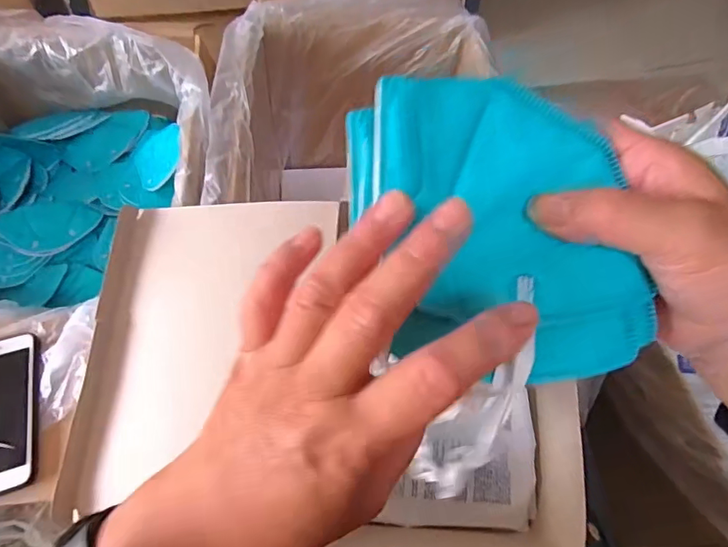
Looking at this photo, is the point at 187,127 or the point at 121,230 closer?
the point at 121,230

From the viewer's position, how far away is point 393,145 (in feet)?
0.640

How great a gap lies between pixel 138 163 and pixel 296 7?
1.309ft

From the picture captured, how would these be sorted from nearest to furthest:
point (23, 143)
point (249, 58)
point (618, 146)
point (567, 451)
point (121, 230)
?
point (618, 146)
point (567, 451)
point (121, 230)
point (249, 58)
point (23, 143)

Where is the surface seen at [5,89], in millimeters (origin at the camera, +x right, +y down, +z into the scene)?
(-674, -346, 879)

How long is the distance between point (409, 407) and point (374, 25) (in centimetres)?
89.1

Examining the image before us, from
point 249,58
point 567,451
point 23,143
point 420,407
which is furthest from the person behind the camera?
point 23,143

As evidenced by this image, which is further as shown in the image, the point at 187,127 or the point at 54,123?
the point at 54,123

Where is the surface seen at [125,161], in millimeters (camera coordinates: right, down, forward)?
(-435, -204, 851)

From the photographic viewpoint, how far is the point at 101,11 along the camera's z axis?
1106mm

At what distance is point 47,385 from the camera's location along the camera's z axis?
0.472m

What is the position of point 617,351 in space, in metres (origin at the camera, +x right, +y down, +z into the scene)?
(0.110, 0.034, 0.203)

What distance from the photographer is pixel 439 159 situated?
7.90 inches

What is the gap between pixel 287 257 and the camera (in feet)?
0.598

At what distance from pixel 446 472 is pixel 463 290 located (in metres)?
0.156

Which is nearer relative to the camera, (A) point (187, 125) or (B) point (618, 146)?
(B) point (618, 146)

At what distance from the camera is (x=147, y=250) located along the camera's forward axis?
1.350 ft

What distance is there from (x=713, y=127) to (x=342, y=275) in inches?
27.20

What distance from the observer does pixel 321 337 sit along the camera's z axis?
0.551 feet

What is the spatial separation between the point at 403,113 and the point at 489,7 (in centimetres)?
252.7

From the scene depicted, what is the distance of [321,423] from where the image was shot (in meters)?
0.166

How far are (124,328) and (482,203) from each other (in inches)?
12.76

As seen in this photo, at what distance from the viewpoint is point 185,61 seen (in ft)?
2.450
